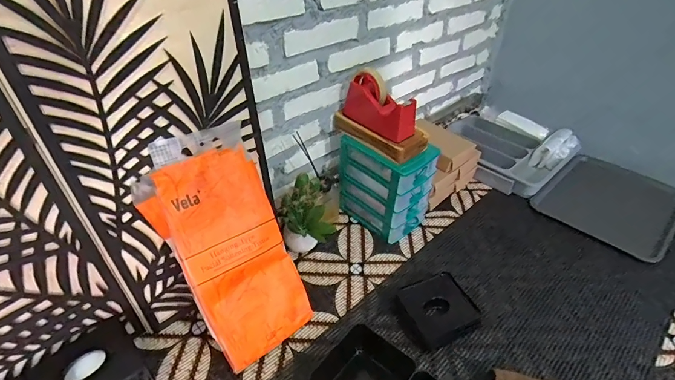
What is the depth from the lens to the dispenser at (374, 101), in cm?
75.1
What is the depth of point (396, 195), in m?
0.785
